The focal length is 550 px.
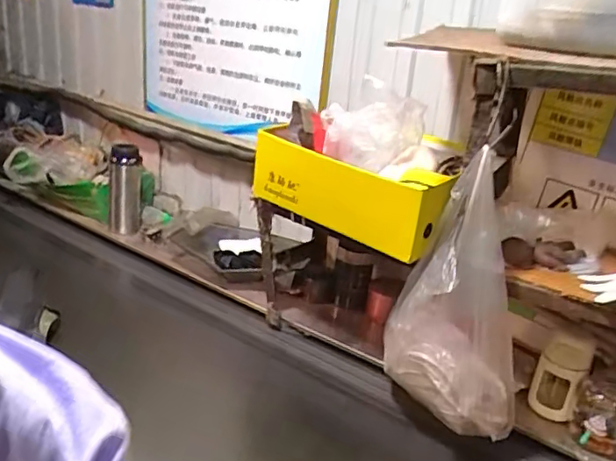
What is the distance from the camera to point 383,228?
0.882 m

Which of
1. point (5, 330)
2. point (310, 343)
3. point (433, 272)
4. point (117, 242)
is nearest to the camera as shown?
point (5, 330)

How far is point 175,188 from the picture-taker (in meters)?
1.538

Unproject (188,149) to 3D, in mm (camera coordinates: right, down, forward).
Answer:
(-314, -213, 1446)

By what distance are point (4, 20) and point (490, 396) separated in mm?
1798

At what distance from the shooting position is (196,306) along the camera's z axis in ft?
3.880

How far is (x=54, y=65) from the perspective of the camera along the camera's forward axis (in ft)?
5.409

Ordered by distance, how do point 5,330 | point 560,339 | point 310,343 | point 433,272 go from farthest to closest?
point 310,343 → point 560,339 → point 433,272 → point 5,330

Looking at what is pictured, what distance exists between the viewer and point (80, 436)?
325mm

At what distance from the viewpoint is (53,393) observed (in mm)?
328

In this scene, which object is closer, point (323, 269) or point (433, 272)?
point (433, 272)

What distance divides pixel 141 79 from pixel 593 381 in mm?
1244

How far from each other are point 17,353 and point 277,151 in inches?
25.25

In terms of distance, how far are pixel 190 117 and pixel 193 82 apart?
89 mm

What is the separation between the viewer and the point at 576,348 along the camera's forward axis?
0.871 metres

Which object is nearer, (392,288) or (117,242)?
(392,288)

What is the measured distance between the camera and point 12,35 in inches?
68.93

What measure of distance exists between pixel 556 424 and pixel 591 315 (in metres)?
0.264

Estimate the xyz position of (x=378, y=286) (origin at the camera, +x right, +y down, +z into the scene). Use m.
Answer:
(0.158, 0.125, 1.234)

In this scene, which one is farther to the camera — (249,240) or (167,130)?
(167,130)

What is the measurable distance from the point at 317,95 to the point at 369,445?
69.3 cm

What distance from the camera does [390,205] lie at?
84.2cm

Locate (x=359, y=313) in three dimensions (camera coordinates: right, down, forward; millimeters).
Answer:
(112, 181, 1200)
